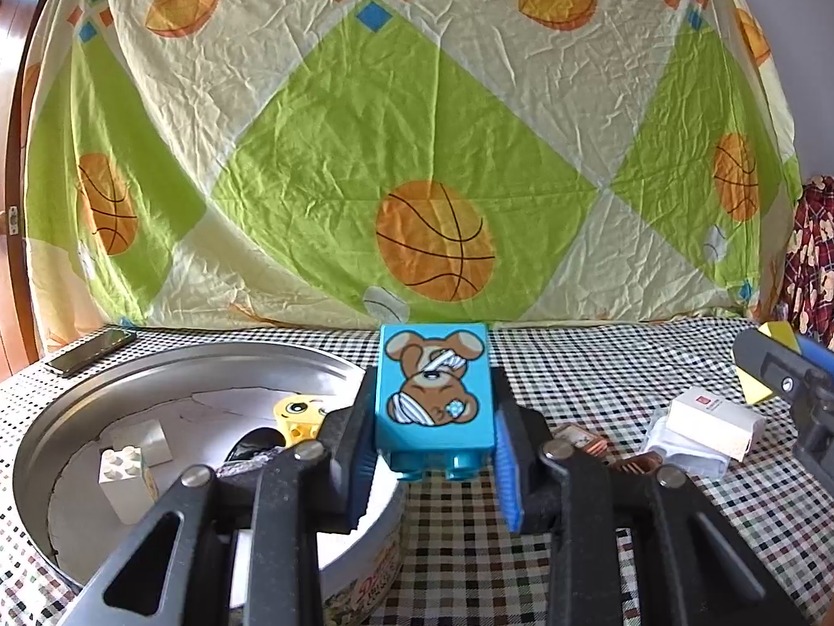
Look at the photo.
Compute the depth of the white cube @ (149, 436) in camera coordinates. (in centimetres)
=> Roughly 21.0 centimetres from the viewpoint.
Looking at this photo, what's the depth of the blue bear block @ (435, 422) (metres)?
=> Roughly 0.094 metres from the viewpoint.
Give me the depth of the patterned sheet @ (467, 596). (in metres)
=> 0.146 metres or so.
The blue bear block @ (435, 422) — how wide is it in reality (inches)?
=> I'd put it at 1.2 inches.
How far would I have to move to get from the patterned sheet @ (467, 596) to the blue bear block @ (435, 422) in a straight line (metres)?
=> Close to 0.137 metres.
